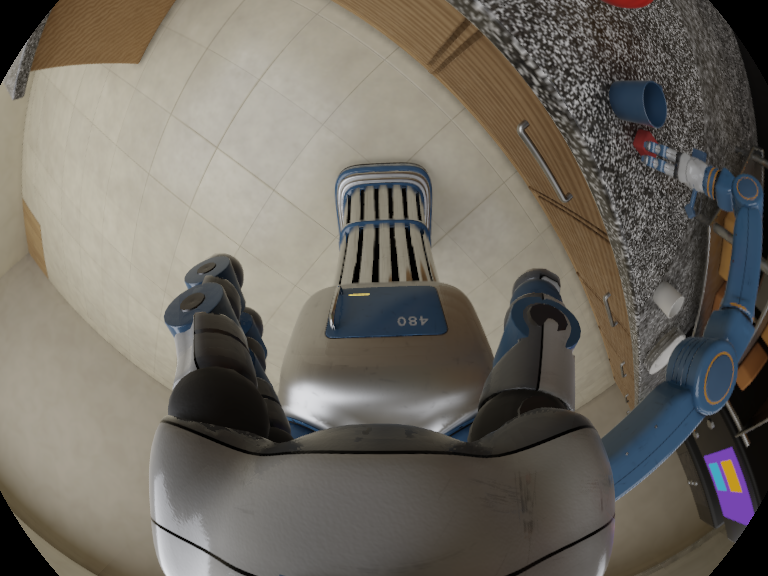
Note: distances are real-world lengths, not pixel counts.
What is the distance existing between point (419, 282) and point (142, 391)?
404.7cm

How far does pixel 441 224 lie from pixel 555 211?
0.635 metres

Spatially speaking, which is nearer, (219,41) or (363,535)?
(363,535)

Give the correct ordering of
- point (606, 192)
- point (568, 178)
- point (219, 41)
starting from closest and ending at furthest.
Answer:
1. point (606, 192)
2. point (568, 178)
3. point (219, 41)

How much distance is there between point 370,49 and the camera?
87.9cm

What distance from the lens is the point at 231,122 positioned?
3.418ft

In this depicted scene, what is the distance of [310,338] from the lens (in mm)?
377

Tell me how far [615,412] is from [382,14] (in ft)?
15.737

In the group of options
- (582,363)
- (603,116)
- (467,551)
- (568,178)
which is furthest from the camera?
(582,363)

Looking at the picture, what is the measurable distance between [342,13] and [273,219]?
1.207m

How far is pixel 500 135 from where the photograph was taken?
3.058ft

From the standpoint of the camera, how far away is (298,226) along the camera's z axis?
4.652 ft

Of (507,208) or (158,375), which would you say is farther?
(158,375)

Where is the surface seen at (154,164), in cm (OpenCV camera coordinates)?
(-149.0, -80.2, 109.6)

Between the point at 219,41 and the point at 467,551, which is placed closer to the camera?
the point at 467,551

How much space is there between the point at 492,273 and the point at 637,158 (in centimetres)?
130.1

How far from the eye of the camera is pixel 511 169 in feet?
4.006

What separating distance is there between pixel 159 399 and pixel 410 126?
417.1 centimetres

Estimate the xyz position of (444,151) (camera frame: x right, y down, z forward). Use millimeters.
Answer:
(308, -696, 1187)

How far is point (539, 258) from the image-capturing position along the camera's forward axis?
1.539 metres

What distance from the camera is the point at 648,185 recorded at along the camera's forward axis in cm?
35.9

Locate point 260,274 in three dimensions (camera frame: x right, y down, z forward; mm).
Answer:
(-816, -89, 1597)

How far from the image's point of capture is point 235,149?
1.133 meters
